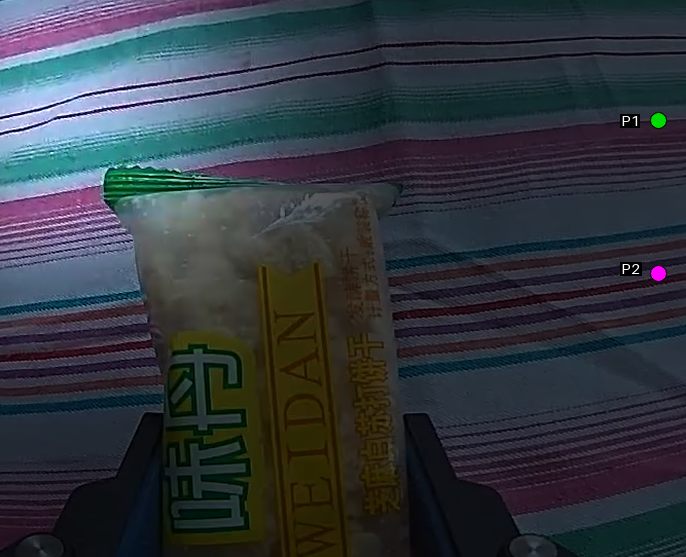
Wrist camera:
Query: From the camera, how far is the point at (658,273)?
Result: 16.7 centimeters
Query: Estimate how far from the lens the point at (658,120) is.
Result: 18.8 centimeters
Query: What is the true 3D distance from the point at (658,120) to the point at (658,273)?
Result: 5.7 centimeters
